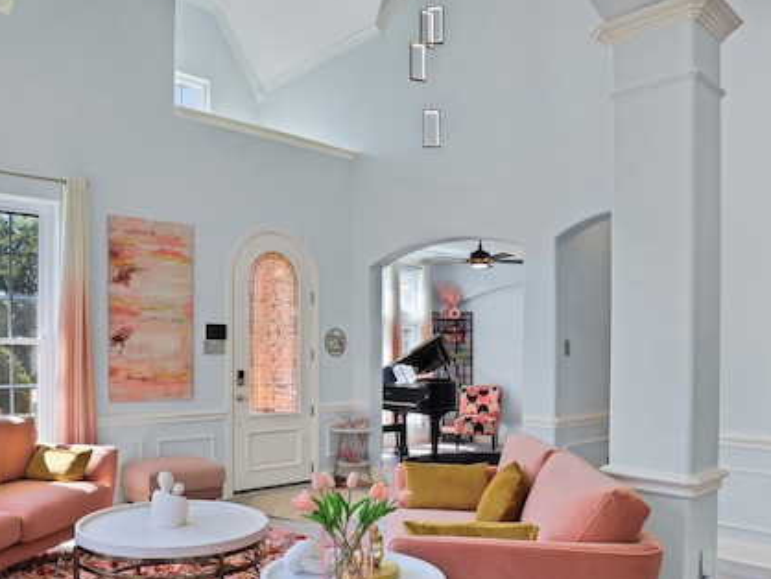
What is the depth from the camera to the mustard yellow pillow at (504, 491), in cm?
321.9
